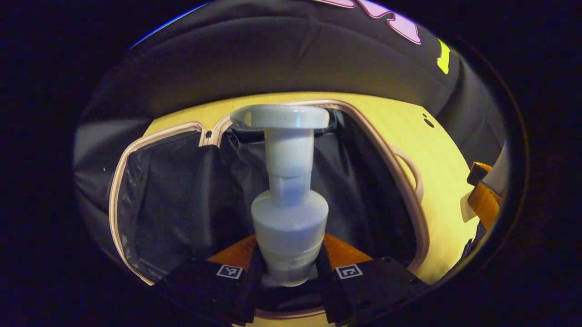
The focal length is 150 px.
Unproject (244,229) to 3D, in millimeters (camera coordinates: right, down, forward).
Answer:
(-60, 86, 155)

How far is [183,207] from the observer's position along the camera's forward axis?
0.450ft

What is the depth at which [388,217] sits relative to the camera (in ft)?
0.489

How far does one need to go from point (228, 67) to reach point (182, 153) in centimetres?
21.9

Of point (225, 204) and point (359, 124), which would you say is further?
point (359, 124)

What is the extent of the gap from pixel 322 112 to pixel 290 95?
0.343 metres

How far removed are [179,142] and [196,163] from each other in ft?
0.281

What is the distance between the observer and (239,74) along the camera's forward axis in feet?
0.816

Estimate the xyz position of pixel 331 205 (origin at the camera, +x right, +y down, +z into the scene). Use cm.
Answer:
(5.2, 6.3, 19.7)

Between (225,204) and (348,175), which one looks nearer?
(225,204)

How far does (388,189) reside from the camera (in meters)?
0.156

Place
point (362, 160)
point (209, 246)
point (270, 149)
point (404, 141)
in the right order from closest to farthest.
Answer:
point (270, 149)
point (209, 246)
point (362, 160)
point (404, 141)

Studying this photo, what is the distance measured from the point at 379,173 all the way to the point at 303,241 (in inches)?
5.91

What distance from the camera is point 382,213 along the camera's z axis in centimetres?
16.0

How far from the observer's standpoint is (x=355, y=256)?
80 millimetres

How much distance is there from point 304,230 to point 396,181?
139 mm

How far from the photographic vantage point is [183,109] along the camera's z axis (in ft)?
1.023

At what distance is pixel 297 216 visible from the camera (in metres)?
0.075

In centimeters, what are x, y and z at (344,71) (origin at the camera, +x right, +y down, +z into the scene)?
(12.7, -27.1, 28.1)

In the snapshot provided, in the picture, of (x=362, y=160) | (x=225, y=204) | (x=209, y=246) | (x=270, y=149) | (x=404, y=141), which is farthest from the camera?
(x=404, y=141)

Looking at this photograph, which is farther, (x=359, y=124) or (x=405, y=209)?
(x=359, y=124)

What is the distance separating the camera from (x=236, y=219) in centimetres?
15.2
